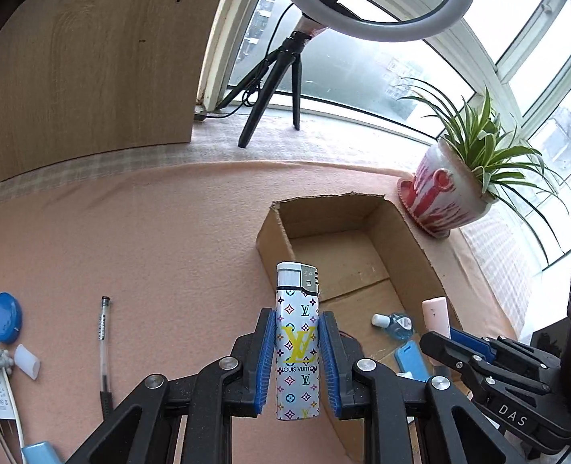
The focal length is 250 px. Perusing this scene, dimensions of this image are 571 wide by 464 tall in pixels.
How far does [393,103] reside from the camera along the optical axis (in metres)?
0.61

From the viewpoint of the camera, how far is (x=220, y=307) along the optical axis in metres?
0.21

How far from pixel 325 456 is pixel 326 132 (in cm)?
53.8

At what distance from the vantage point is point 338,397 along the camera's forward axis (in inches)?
2.38

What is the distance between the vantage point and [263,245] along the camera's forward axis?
245 millimetres

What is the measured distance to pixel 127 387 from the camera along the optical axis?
0.14 m

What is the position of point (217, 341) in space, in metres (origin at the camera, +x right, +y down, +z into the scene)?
(-0.060, 0.094, 0.194)

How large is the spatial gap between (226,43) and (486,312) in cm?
67.9

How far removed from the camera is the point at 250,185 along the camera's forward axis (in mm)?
314

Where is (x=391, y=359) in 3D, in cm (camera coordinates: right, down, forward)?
(11.7, 14.0, 22.9)

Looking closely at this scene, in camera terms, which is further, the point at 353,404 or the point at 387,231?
the point at 387,231

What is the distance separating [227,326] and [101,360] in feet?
0.40

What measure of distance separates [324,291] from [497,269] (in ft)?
1.94

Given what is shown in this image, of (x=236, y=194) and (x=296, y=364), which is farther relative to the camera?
(x=236, y=194)

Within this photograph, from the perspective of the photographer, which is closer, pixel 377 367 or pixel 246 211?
pixel 377 367

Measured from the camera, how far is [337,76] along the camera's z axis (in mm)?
488

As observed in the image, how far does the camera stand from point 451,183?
12.55 inches
